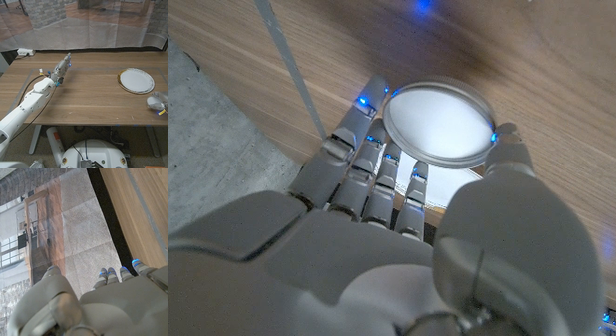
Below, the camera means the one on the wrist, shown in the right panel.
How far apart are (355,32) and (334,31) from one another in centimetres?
2.2

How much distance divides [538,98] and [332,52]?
0.188m

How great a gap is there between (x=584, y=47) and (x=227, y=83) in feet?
1.634

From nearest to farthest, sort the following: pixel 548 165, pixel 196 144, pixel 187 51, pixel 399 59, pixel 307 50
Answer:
1. pixel 399 59
2. pixel 548 165
3. pixel 307 50
4. pixel 187 51
5. pixel 196 144

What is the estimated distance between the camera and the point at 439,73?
6.77 inches

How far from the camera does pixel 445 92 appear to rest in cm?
12.1

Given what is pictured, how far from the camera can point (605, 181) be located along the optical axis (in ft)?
0.604

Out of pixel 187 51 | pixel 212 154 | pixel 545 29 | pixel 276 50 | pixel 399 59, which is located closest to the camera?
pixel 545 29

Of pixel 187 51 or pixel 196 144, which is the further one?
pixel 196 144

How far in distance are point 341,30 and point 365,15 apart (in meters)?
0.031

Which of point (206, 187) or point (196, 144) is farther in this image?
point (206, 187)

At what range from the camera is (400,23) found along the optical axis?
0.152m

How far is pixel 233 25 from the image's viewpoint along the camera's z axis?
0.817 feet

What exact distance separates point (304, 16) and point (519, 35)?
0.569 feet

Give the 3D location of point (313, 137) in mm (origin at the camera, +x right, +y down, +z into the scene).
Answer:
(-159, -58, 450)

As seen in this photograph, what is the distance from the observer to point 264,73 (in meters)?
0.310

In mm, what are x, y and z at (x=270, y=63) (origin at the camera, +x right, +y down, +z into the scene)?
(-150, -121, 281)

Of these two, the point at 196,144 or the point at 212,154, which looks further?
the point at 212,154

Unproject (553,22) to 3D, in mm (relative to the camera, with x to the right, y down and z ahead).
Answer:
(90, -75, 108)

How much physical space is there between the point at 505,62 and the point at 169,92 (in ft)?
1.654

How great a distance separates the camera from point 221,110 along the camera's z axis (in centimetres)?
47.7

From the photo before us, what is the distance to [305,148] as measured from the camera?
21.91 inches

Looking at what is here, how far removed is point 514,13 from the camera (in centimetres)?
11.3
